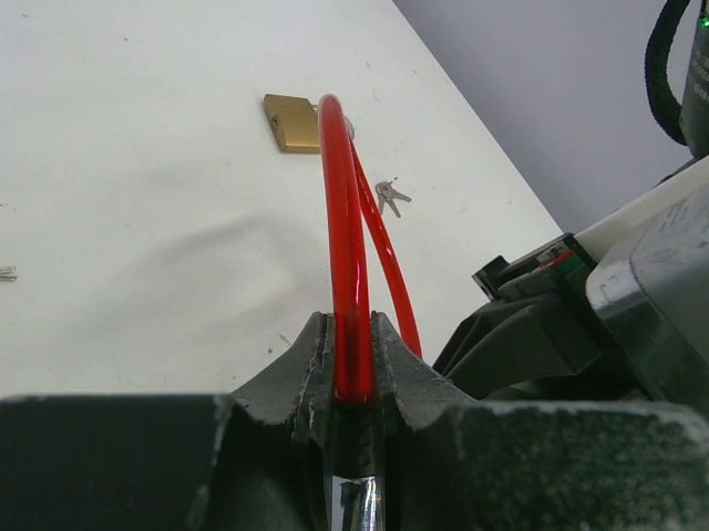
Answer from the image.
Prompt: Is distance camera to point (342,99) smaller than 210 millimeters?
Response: no

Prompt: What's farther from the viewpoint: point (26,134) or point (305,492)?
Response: point (26,134)

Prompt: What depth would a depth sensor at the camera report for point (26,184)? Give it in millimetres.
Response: 305

